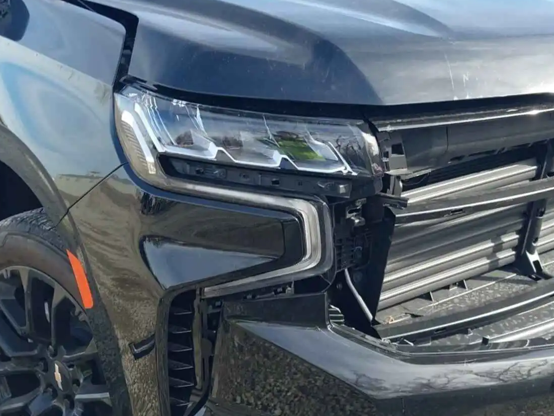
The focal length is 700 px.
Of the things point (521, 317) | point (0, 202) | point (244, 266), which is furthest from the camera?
point (0, 202)

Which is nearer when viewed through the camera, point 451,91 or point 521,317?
point 451,91

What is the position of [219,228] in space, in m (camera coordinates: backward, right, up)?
(-1.33, -0.11, -0.04)

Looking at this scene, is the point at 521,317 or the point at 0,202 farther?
the point at 0,202

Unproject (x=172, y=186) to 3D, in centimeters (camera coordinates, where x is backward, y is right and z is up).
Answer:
(-136, -20, 4)

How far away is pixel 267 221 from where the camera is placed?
4.28 ft

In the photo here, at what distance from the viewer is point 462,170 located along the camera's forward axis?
1.58m

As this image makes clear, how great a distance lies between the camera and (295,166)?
52.4 inches

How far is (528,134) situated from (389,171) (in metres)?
0.40

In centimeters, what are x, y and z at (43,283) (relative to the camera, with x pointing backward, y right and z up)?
(-187, -60, -19)

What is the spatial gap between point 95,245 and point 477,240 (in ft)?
3.04

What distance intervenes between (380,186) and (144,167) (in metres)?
0.46

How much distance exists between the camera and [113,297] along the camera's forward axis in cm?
151

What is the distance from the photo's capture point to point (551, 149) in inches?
66.2

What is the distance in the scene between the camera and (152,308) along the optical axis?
4.61ft

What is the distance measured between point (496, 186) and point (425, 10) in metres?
0.45

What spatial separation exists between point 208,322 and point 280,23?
0.63 meters

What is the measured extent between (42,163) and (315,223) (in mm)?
723

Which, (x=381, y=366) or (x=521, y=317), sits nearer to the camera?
(x=381, y=366)

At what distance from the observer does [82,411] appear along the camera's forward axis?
6.22 feet

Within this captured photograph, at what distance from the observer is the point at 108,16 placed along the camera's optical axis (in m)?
1.60

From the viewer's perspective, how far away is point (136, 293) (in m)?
1.44

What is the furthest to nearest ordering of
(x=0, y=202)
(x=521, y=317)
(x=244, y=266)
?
(x=0, y=202), (x=521, y=317), (x=244, y=266)
